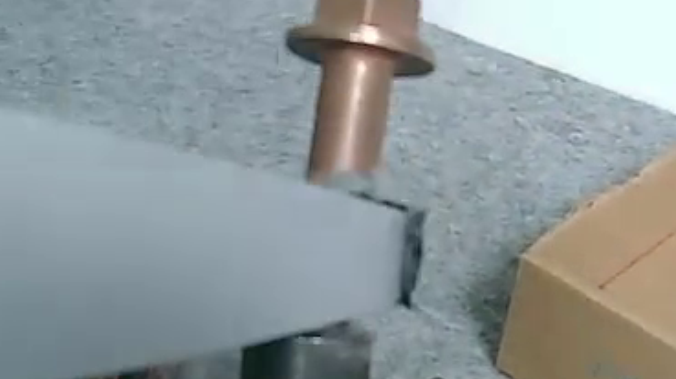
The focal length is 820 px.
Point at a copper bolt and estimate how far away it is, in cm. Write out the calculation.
Position in the image: (363, 43)
Edge pixels: (321, 80), (433, 62)
Apparent size = √((433 - 321)² + (80 - 62)²) = 113 px
Actual size ≈ 1.7 cm
Distance from the camera = focal length · actual size / apparent size = 820 · 1.7 / 113 = 12.3 cm
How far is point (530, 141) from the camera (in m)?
0.424
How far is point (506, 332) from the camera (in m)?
0.276
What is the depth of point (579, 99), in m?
0.466
